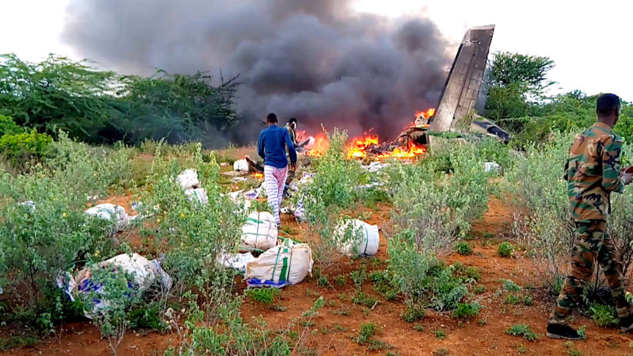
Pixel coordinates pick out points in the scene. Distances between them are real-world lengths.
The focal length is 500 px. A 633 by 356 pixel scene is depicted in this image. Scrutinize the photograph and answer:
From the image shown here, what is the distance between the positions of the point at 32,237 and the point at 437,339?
2919 mm

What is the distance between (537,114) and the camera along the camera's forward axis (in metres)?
19.7

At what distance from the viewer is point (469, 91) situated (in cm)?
1543

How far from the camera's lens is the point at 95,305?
3.54m

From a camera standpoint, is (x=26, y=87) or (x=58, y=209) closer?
(x=58, y=209)

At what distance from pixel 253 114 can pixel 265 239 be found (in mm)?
16609

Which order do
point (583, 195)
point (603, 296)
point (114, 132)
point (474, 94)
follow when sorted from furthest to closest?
point (114, 132)
point (474, 94)
point (603, 296)
point (583, 195)

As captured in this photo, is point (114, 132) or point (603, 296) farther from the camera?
point (114, 132)

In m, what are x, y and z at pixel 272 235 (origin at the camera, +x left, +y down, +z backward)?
(0.47, 0.61, -5.29)

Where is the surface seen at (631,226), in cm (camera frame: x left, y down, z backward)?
(-271, 42, -426)

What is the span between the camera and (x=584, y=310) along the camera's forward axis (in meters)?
3.95

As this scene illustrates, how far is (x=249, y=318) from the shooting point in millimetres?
3864

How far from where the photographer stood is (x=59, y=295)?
3615 mm

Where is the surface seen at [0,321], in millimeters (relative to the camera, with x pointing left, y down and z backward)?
(2303, 1046, -3651)

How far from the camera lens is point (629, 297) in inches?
117

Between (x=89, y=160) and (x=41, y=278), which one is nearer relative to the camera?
(x=41, y=278)

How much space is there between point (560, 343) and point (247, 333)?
7.28 ft

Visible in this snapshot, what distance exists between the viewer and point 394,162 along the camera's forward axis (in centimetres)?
773

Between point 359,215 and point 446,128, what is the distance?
10.00m

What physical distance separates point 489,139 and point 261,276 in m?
9.22

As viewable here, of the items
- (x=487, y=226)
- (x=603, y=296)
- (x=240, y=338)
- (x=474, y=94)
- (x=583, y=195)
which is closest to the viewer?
(x=240, y=338)

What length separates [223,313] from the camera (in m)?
2.85

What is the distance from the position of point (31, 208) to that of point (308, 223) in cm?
239
